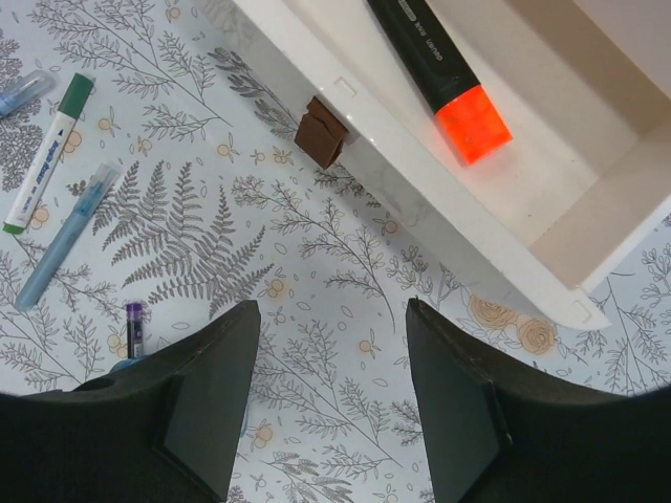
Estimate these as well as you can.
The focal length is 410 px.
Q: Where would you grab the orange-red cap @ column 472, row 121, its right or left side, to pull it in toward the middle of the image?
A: left
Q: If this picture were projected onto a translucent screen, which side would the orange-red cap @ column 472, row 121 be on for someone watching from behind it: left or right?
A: left
